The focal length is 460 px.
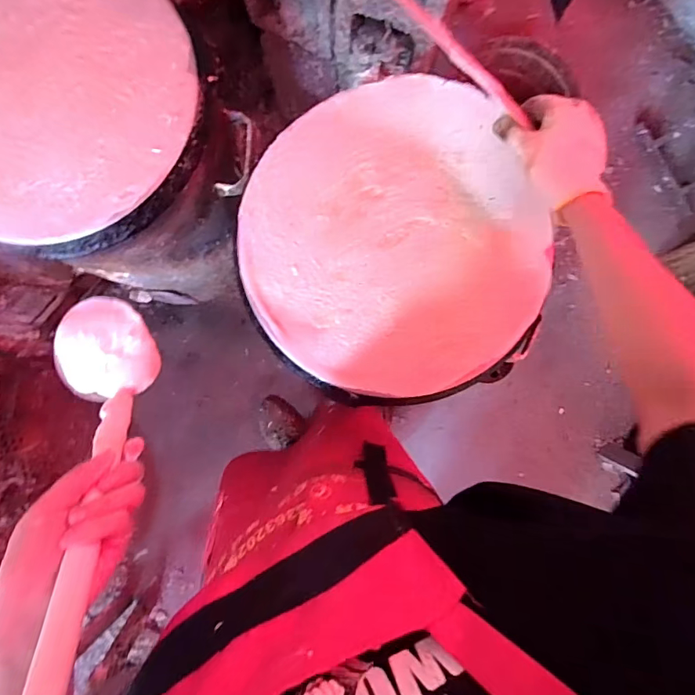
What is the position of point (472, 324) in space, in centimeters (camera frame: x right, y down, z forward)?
(15.0, -2.8, 56.2)

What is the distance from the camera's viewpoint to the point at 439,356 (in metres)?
0.561

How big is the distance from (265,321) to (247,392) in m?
0.918

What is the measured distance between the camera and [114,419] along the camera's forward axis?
387mm

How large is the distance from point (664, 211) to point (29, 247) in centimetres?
160.4

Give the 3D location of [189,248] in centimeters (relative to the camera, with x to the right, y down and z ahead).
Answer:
(-26.0, -16.2, 74.2)

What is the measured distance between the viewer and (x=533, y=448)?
140.5 centimetres

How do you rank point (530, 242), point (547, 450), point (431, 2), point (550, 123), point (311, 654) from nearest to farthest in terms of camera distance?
point (311, 654), point (550, 123), point (530, 242), point (431, 2), point (547, 450)

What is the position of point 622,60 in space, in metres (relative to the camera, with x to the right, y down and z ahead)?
(0.811, -0.850, 1.384)

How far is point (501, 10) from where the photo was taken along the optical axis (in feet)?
4.762

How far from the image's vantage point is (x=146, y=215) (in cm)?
56.2

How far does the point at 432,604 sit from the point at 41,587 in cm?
23.6

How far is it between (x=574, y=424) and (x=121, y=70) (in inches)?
54.41

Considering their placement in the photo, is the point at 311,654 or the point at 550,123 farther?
the point at 550,123

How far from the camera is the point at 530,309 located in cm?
55.8

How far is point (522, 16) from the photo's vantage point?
4.741ft

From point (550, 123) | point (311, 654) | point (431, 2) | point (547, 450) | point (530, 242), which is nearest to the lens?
point (311, 654)

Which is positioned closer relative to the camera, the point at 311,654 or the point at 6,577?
the point at 311,654

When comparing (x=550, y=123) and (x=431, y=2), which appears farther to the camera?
(x=431, y=2)

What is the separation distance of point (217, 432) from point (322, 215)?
3.395ft

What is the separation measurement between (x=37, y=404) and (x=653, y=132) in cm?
206.0

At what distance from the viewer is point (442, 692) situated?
0.227 m

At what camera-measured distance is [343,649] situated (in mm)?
246
